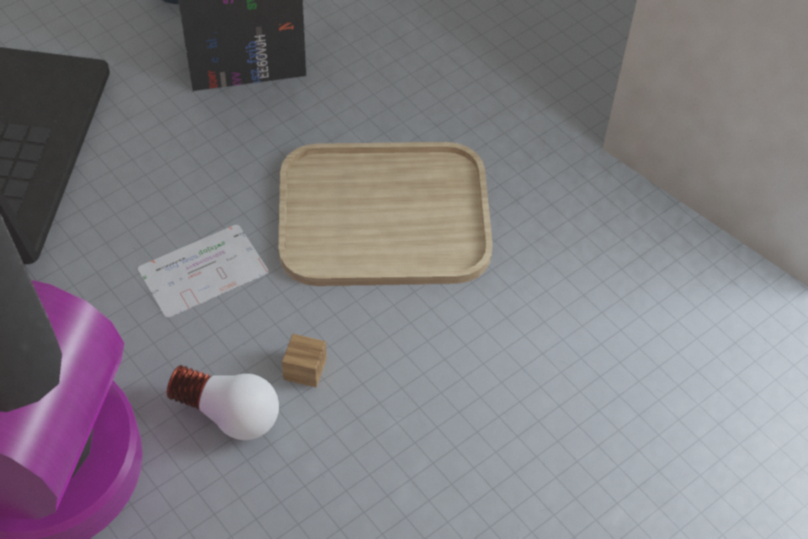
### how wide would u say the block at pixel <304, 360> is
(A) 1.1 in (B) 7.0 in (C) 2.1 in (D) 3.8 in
(A) 1.1 in

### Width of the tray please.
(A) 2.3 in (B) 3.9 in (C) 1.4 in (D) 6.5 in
(D) 6.5 in

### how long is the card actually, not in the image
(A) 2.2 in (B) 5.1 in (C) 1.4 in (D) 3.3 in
(D) 3.3 in

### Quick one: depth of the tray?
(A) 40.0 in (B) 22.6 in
(A) 40.0 in

